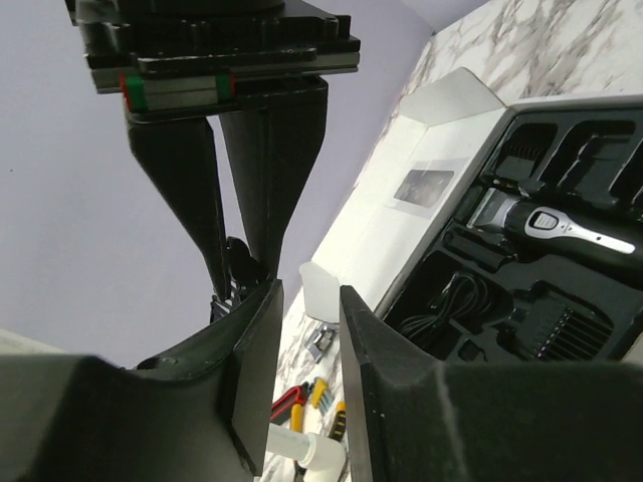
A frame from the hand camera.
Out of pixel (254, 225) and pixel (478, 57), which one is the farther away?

pixel (478, 57)

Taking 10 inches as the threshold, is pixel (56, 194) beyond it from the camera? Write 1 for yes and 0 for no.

1

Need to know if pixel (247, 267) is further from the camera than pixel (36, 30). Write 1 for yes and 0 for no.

0

